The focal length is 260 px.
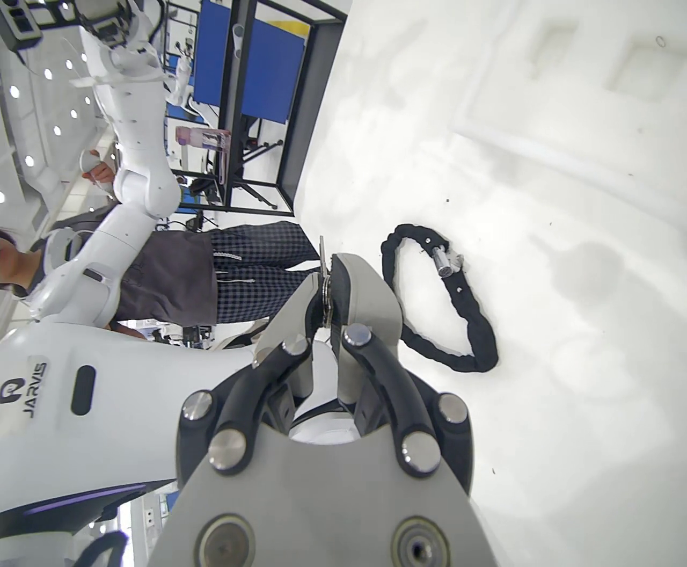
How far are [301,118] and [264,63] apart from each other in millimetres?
1113

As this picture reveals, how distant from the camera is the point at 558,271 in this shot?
260 millimetres

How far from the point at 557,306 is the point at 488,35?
34.2cm

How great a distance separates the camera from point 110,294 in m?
0.514

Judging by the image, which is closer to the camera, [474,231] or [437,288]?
[474,231]

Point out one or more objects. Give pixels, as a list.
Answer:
- small metal key (323, 267)

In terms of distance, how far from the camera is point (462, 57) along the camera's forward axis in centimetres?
32.6

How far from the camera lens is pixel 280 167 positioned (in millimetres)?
1415

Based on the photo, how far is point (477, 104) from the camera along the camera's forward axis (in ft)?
0.954

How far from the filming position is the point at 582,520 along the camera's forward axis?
0.236 m

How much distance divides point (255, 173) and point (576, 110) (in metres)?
3.426

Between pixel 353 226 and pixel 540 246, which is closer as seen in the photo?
pixel 540 246

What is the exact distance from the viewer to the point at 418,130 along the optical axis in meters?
0.399

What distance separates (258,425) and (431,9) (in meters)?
0.559

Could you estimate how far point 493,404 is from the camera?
1.068ft

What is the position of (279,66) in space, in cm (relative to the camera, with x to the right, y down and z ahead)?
(-40.0, -160.0, 187.9)

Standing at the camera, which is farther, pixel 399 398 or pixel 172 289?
pixel 172 289

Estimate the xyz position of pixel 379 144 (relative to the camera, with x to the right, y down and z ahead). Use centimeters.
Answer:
(8.8, -24.8, 47.3)
